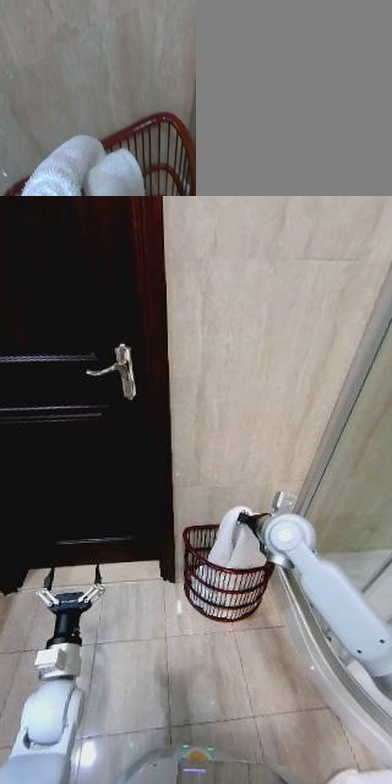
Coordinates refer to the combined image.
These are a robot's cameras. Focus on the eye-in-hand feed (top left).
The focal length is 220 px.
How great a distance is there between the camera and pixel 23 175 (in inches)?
18.39

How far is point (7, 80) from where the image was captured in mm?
350

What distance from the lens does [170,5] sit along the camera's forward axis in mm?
380

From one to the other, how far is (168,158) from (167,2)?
28.0cm

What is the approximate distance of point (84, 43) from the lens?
1.196 feet

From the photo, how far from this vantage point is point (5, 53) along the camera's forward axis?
12.87 inches

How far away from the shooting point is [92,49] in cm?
37.4

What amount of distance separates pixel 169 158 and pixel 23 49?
383 mm

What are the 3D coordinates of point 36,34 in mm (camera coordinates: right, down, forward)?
(-96, -74, 331)

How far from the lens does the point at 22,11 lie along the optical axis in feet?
1.010

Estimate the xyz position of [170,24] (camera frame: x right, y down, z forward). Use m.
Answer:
(0.116, -0.090, 0.398)

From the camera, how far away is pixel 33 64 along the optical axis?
352 millimetres

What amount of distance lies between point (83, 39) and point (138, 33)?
92 mm

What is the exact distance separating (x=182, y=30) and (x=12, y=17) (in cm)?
28.2
